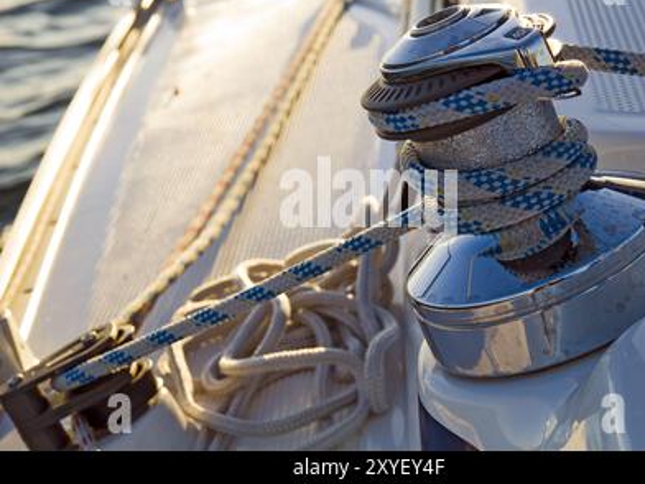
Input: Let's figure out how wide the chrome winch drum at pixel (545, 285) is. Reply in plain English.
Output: For the chrome winch drum at pixel (545, 285), the width is 14 centimeters.
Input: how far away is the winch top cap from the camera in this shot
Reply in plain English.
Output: The distance between the lens and the winch top cap is 81 centimeters.
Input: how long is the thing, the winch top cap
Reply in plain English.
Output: A ruler laid along the winch top cap would read about 8 centimeters.
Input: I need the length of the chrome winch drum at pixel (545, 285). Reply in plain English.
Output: The physical length of the chrome winch drum at pixel (545, 285) comes to roughly 20 centimeters.
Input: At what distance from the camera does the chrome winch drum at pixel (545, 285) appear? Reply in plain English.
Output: The camera sees the chrome winch drum at pixel (545, 285) at a depth of 83 centimeters.
